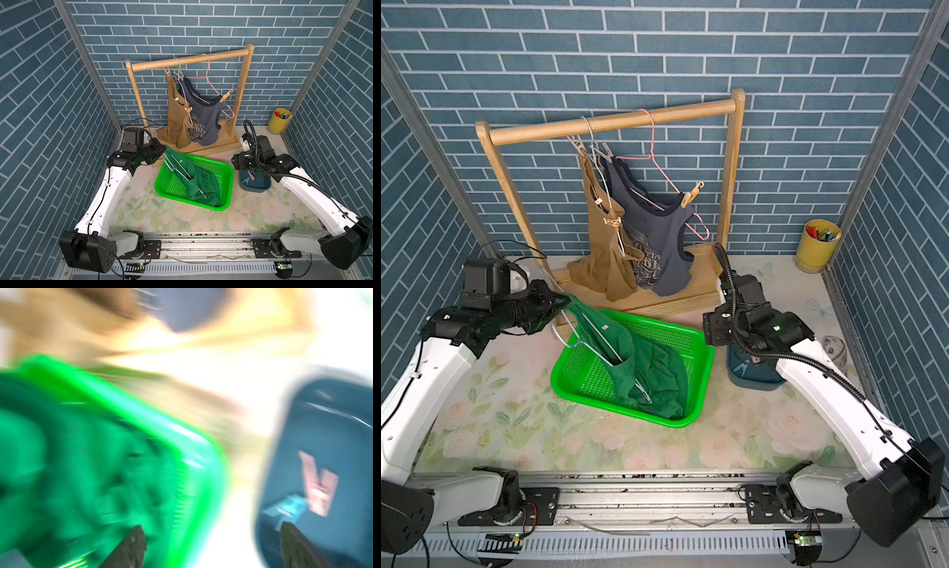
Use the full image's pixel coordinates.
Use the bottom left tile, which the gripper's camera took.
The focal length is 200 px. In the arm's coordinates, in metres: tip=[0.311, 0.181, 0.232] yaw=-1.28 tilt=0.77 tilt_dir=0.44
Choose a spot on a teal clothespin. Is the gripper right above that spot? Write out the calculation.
Teal clothespin: pixel (287, 507)
Going straight down, the gripper lands at: (229, 498)
Error right in the image ~ 0.082 m
Error up in the image ~ -0.010 m
Image right, in the arm's axes = (cos(yaw), sin(yaw)) = (cos(-1.28), sin(-1.28)) = (0.287, -0.958)
Image up, in the arm's axes = (-sin(yaw), cos(yaw)) = (0.958, 0.287)
Move = error right * image right + error up * image up = 0.082 * (0.287, -0.958) + (-0.010) * (0.958, 0.287) = (0.014, -0.081) m
New position = tip + move = (0.311, 0.181) + (0.014, -0.081) = (0.325, 0.100) m
Distance to move = sqrt(0.014**2 + (-0.081)**2) = 0.082 m
Lined up (within 0.02 m)? 0.082 >= 0.02, so no
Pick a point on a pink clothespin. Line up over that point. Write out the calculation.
Pink clothespin: pixel (320, 483)
Going straight down, the gripper lands at: (229, 498)
Error right in the image ~ 0.131 m
Error up in the image ~ 0.020 m
Image right, in the arm's axes = (cos(yaw), sin(yaw)) = (cos(-1.28), sin(-1.28)) = (0.287, -0.958)
Image up, in the arm's axes = (-sin(yaw), cos(yaw)) = (0.958, 0.287)
Move = error right * image right + error up * image up = 0.131 * (0.287, -0.958) + 0.020 * (0.958, 0.287) = (0.057, -0.120) m
New position = tip + move = (0.311, 0.181) + (0.057, -0.120) = (0.368, 0.061) m
Distance to move = sqrt(0.057**2 + (-0.120)**2) = 0.133 m
Lined up to begin with (within 0.02 m)? 0.133 >= 0.02, so no
